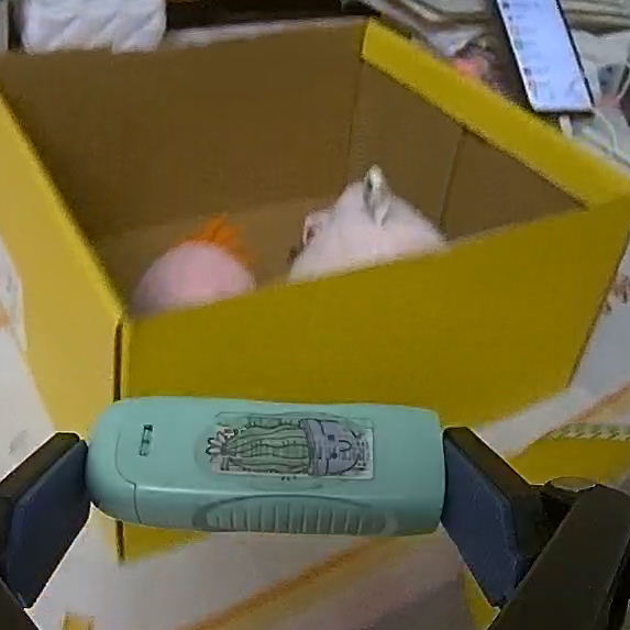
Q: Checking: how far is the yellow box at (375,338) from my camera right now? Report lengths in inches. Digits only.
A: 11.3
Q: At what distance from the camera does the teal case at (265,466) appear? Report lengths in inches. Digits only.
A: 5.2
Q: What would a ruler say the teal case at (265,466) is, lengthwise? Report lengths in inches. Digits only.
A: 2.3
